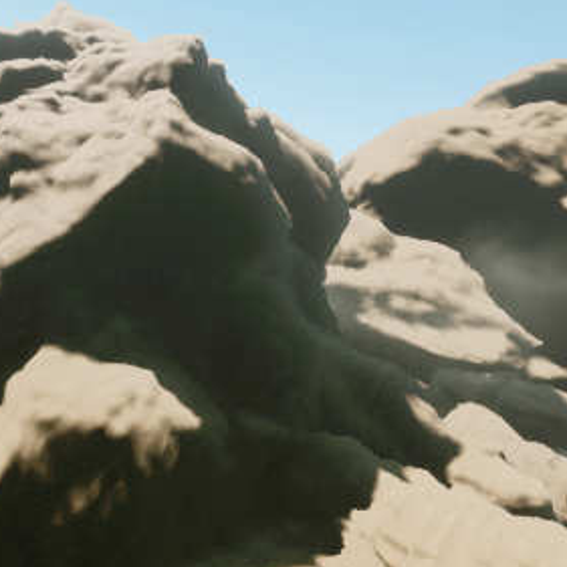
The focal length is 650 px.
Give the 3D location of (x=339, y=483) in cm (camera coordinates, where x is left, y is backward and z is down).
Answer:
(-263, -3567, 1041)

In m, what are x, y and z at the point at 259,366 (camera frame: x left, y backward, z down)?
(1.79, -40.89, 5.07)

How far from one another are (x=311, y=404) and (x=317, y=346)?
3951 millimetres

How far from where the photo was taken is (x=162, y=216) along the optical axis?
40.4 m

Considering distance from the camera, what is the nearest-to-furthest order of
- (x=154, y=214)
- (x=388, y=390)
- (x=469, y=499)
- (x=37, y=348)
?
(x=37, y=348) < (x=469, y=499) < (x=154, y=214) < (x=388, y=390)

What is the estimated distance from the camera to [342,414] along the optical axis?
47570mm

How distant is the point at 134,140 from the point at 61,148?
16.8 feet

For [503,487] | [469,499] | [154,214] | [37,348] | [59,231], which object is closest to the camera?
[37,348]

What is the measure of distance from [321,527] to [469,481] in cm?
2067

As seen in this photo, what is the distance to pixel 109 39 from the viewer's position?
2610 inches

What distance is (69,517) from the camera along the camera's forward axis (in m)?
25.3

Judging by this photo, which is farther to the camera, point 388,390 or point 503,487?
point 388,390

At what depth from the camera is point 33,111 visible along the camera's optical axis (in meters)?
44.9

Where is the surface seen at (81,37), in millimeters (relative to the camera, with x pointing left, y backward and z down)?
(19819, -59702, -24215)

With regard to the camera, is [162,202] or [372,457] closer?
[372,457]

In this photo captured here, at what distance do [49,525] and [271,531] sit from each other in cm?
1174

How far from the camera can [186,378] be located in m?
35.9

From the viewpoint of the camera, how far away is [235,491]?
33.8 meters

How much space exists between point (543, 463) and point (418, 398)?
23.9m

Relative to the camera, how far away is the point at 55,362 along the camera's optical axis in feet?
99.8

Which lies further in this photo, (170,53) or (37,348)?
(170,53)

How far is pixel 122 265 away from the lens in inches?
1543

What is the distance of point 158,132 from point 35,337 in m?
17.0
